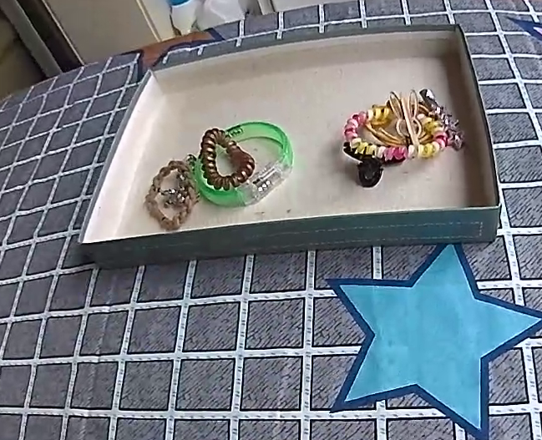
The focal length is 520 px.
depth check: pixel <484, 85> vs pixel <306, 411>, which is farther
pixel <484, 85>
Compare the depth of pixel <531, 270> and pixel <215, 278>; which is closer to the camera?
pixel <531, 270>
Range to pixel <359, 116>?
0.371 metres
